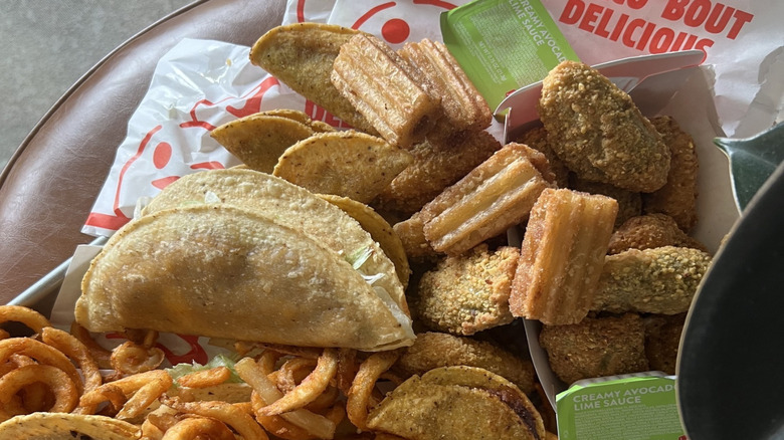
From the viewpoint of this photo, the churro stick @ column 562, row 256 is 14 inches away.
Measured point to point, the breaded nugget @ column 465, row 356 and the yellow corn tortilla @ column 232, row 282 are 4 inches apart.
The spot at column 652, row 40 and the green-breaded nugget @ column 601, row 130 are 3 inches apart.
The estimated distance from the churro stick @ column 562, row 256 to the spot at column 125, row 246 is 8 inches.
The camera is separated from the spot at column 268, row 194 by 16 inches.
